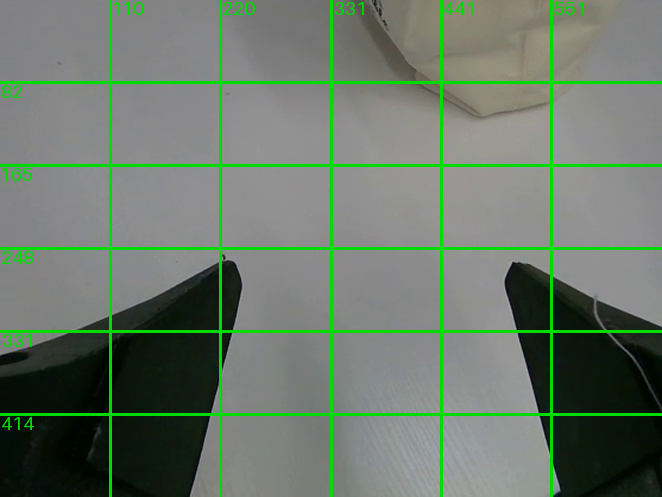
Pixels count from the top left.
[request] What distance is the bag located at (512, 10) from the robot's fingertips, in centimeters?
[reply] 30.2 centimeters
